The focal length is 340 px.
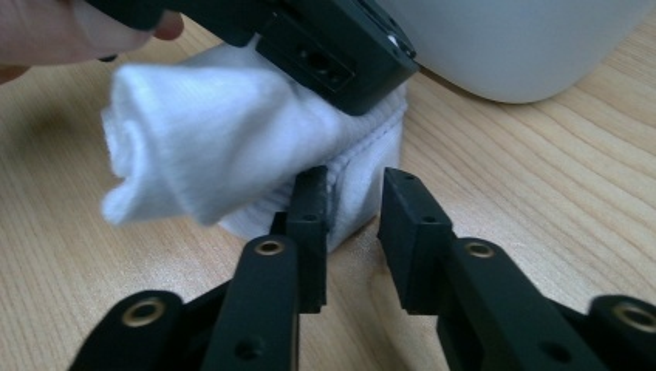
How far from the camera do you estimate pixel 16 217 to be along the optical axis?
12.6 cm

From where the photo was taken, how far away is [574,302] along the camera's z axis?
0.098 m

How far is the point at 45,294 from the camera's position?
0.111m

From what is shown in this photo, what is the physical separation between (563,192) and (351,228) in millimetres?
76

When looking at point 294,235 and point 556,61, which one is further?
point 556,61

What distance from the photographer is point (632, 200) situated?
0.363 feet

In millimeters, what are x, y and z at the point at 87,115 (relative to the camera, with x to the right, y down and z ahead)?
(-106, -31, 147)

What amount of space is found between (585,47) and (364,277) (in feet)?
0.324

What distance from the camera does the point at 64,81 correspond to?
15.8cm

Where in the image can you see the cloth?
[201,147]

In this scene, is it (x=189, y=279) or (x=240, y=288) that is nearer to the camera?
(x=240, y=288)

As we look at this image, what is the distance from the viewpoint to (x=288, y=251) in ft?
0.216

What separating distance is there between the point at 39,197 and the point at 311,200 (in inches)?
4.67

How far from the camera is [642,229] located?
4.17 inches

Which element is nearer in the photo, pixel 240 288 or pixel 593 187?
pixel 240 288

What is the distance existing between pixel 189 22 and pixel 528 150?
16.8 cm

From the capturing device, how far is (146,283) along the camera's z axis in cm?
11.0

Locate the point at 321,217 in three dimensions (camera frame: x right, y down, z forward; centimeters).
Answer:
(-0.1, 0.7, 7.2)
